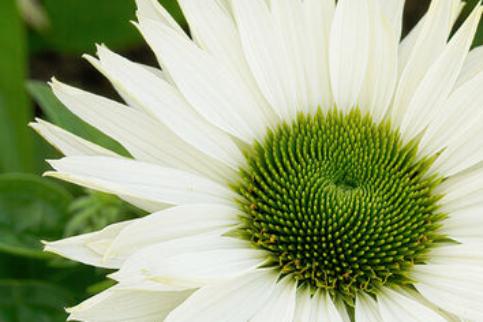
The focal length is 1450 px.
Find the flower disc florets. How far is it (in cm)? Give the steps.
Position in the image: (339, 202)
Opposite edges: (246, 165), (434, 239)
Size in the image = √((434 - 246)² + (239 - 165)²) = 202 px
True size ≈ 3.8 cm
Depth = focal length · true size / size in the image = 1450 · 3.8 / 202 = 27.3 cm
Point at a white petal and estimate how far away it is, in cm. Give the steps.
Position in the image: (138, 180)
Opposite edges: (49, 164), (225, 195)
Size in the image = √((225 - 49)² + (195 - 164)²) = 179 px
True size ≈ 3.0 cm
Depth = focal length · true size / size in the image = 1450 · 3.0 / 179 = 24.3 cm
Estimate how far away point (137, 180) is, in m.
0.243
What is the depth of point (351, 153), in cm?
27.3
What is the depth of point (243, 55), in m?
0.261
